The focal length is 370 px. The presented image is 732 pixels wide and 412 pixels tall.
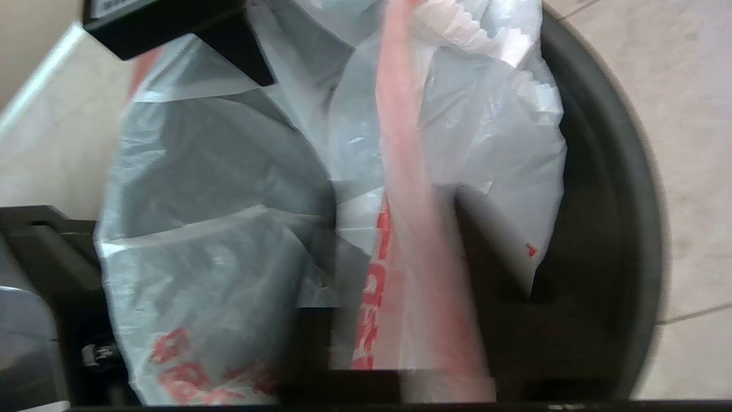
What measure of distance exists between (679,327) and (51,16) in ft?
3.199

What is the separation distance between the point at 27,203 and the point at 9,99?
217 mm

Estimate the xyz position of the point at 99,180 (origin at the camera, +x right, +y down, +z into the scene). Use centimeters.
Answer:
(-45.9, -4.5, 62.0)

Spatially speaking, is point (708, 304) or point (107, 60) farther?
point (107, 60)

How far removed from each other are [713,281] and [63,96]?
37.61 inches

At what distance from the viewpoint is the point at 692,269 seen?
0.316 meters

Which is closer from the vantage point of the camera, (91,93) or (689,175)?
(689,175)

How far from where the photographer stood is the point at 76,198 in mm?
638

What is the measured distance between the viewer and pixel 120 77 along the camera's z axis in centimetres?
60.8

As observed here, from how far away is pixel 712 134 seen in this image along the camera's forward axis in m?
0.311

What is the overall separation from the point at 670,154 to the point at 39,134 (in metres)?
0.965

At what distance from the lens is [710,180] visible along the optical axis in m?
0.311

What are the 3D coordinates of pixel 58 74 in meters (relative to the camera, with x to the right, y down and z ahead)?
(-0.574, -0.244, 0.671)

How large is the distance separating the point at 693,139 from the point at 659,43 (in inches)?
3.59

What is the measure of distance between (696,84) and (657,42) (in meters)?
0.049

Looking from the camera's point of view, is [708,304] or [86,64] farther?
[86,64]

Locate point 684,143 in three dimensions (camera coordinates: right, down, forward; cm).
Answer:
(27.4, -5.5, 31.9)

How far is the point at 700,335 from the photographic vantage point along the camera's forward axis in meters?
0.314

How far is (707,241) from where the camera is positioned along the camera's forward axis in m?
0.312

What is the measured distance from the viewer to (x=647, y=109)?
1.081ft

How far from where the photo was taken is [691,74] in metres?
0.317
